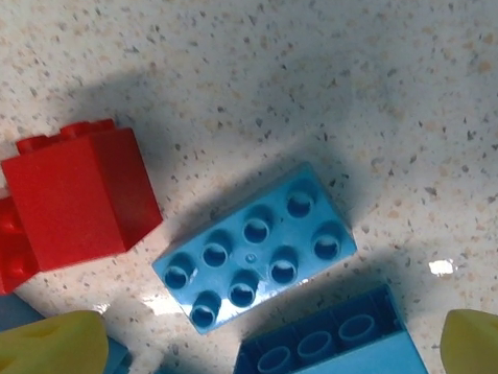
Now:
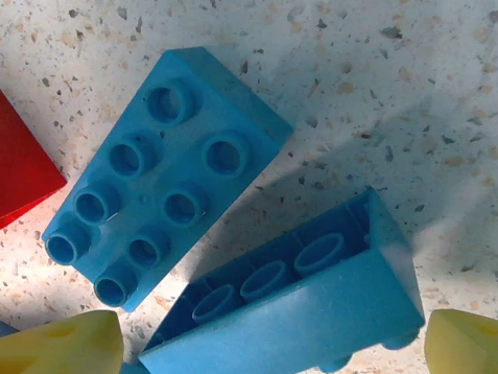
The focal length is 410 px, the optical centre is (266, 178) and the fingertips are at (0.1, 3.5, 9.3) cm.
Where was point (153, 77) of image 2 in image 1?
[292, 182]
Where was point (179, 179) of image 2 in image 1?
[287, 253]
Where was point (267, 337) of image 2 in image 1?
out of view
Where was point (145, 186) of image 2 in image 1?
[258, 251]
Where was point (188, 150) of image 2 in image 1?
[299, 236]
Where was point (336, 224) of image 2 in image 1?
[363, 307]
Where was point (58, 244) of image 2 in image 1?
[171, 275]
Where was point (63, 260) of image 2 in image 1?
[171, 287]
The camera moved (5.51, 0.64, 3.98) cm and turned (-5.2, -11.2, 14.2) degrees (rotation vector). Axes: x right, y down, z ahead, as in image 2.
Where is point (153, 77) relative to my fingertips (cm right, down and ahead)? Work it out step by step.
Match in image 1: (292, 182)
Lens distortion: small
Corrected for the turn = (292, 182) rotated by (5.2, 11.2, -14.2) degrees = (370, 128)
Parallax in x = 370 - 153 = 217 px
Pixels from centre = 370 - 266 = 104 px
Depth = (focal length * move right - pixels from centre * move ahead) / parallax = (410 * 5.51 - 104 * 3.98) / 217 = (2259.1 - 413.92) / 217 = 1845.18 / 217 = 8.5 cm
Right of the camera = (x - centre x) * depth / focal length = (153 - 266) * 8.5 / 410 = -2.3 cm
Down from the camera = (y - centre y) * depth / focal length = (77 - 178) * 8.5 / 410 = -2.1 cm
Offset = (right, down, depth) - fingertips = (-2.3, -2.1, 8.5) - (0.1, 3.5, 9.3) = (-2.4, -5.6, -0.8) cm
Between the fingers? no
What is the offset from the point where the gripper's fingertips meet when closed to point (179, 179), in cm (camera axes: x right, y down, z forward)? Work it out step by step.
Match in image 1: (287, 253)
Lens distortion: small
Corrected for the turn = (287, 253) rotated by (5.2, 11.2, -14.2) degrees = (382, 200)
Parallax in x = 382 - 179 = 203 px
Pixels from centre = 382 - 266 = 116 px
Depth = (focal length * move right - pixels from centre * move ahead) / parallax = (410 * 5.51 - 116 * 3.98) / 203 = (2259.1 - 461.68) / 203 = 1797.42 / 203 = 8.9 cm
Right of the camera = (x - centre x) * depth / focal length = (179 - 266) * 8.9 / 410 = -1.9 cm
Down from the camera = (y - centre y) * depth / focal length = (179 - 178) * 8.9 / 410 = 0.0 cm
Offset = (right, down, depth) - fingertips = (-1.9, 0.0, 8.9) - (0.1, 3.5, 9.3) = (-2.0, -3.5, -0.4) cm
Between the fingers? no
